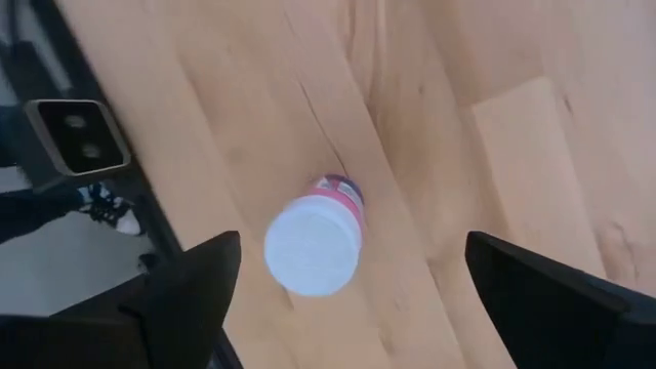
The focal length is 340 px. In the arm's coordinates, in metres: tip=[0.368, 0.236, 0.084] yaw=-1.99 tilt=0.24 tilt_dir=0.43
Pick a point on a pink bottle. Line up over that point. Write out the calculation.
Pink bottle: pixel (315, 243)
Spot straight below the gripper: (363, 216)
Error right in the image ≈ -0.018 m
Error up in the image ≈ -0.007 m
Image right, in the arm's axes = (cos(yaw), sin(yaw)) = (cos(-1.99), sin(-1.99)) = (-0.407, -0.913)
Image up, in the arm's axes = (-sin(yaw), cos(yaw)) = (0.913, -0.407)
Move = error right * image right + error up * image up = -0.018 * (-0.407, -0.913) + (-0.007) * (0.913, -0.407) = (0.001, 0.019) m
Goal = tip + move = (0.368, 0.236) + (0.001, 0.019) = (0.369, 0.255) m
Length of the move = sqrt(0.001^2 + 0.019^2) = 0.019 m
Lined up before moving (within 0.02 m)? 0.019 < 0.02, so yes
